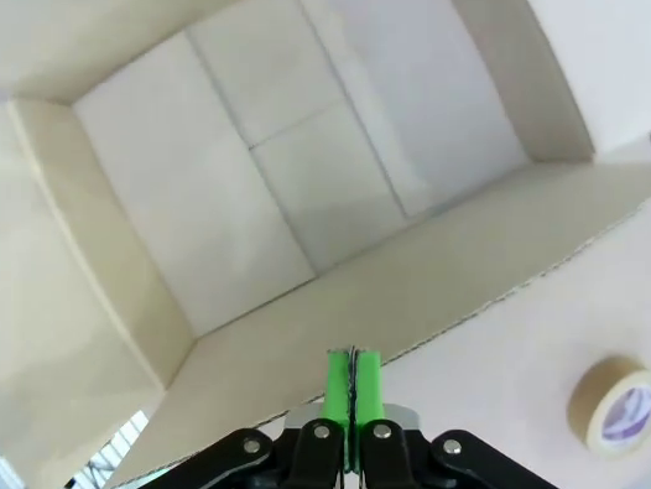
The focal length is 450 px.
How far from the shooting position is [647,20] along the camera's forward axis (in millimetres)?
229

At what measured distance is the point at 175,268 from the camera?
38.0 centimetres

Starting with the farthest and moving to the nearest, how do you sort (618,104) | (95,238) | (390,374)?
(390,374) > (95,238) > (618,104)

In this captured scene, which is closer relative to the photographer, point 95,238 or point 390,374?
point 95,238

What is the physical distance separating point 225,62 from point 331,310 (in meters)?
0.228

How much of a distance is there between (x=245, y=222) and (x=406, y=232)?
0.135 metres

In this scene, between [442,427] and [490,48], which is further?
[442,427]

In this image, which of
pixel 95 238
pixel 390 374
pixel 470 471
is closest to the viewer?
pixel 470 471

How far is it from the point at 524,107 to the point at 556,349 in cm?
24.6

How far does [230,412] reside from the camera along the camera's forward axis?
19.9cm

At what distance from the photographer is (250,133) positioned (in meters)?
0.366

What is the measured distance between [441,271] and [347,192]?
0.162m

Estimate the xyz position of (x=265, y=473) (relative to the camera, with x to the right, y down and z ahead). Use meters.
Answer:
(-0.014, 0.053, 0.094)

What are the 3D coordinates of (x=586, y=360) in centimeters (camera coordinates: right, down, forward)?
(28.1, 12.5, 41.6)

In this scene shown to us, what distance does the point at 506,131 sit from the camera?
372 mm

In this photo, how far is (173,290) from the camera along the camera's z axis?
38.3 centimetres

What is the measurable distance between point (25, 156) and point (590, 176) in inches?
14.87

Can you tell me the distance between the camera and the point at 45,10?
210 millimetres

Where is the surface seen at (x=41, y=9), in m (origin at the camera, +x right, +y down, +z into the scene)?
(-0.172, -0.143, 0.206)

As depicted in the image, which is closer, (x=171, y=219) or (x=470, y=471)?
(x=470, y=471)

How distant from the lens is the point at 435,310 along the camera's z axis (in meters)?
0.187

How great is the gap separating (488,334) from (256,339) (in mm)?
230

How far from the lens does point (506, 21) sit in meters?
0.291
